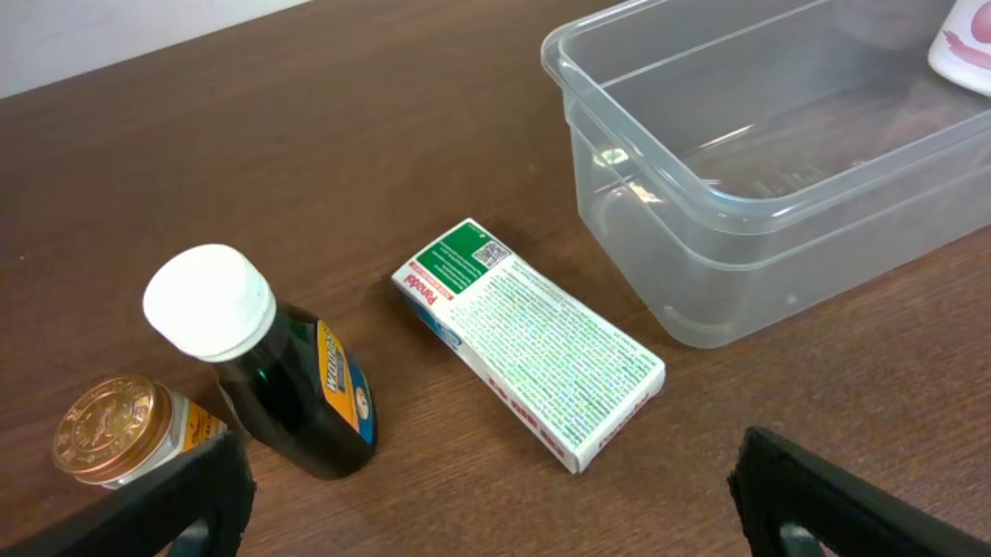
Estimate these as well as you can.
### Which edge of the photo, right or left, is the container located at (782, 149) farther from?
left

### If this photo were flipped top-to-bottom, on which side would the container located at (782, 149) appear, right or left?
right

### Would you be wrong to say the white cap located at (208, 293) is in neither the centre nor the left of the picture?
yes

